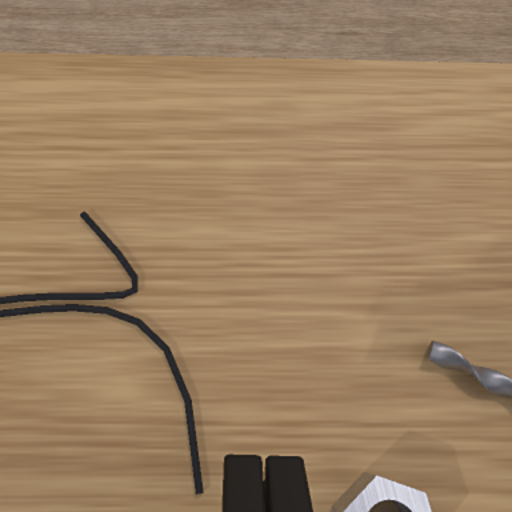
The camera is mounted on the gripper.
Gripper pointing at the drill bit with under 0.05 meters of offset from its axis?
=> no
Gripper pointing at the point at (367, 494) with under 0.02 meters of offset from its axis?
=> no
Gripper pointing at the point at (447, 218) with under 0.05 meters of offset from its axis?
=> no
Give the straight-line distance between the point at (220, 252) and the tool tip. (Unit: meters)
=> about 0.109 meters
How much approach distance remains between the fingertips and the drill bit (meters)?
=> about 0.064 meters
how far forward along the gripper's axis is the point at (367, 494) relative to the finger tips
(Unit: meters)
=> about 0.030 meters
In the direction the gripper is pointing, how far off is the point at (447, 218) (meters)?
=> about 0.116 meters
